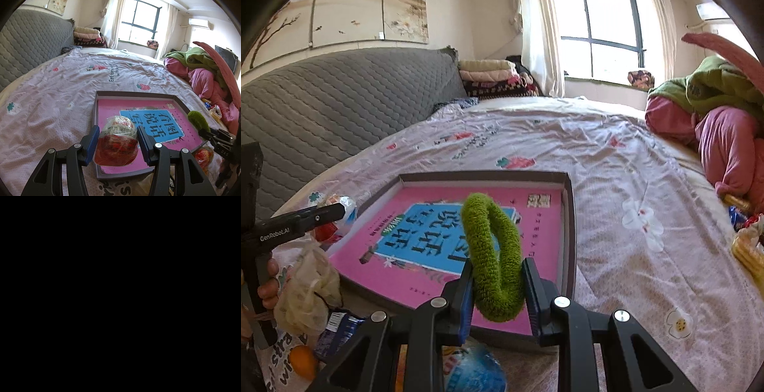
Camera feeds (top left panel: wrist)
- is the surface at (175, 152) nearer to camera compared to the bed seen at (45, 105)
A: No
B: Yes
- B
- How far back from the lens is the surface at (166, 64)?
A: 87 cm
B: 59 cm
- A
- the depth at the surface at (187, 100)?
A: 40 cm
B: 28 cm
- A
